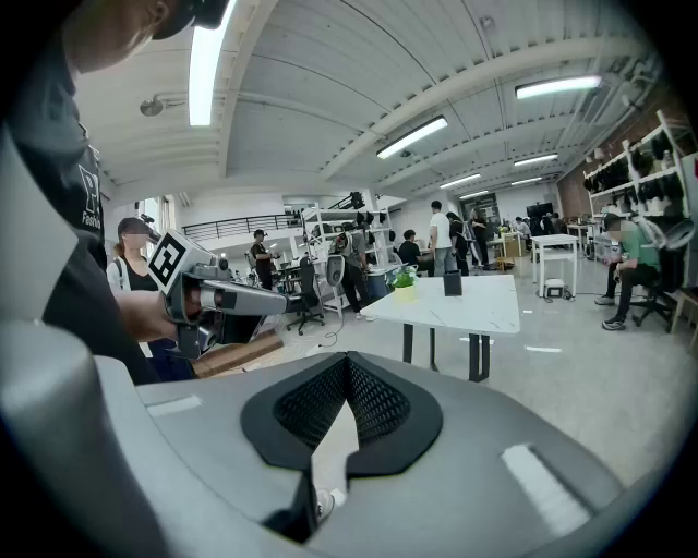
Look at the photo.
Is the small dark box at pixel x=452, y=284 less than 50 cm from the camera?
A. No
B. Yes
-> A. No
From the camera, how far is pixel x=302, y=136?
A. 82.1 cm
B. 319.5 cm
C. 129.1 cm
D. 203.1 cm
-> D. 203.1 cm
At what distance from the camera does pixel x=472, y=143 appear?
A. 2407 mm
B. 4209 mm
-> A. 2407 mm
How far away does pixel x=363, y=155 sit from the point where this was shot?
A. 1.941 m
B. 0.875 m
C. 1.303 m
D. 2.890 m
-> D. 2.890 m
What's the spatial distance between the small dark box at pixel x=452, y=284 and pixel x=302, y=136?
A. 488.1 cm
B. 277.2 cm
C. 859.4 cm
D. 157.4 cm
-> B. 277.2 cm
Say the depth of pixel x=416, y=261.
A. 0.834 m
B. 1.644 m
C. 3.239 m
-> C. 3.239 m
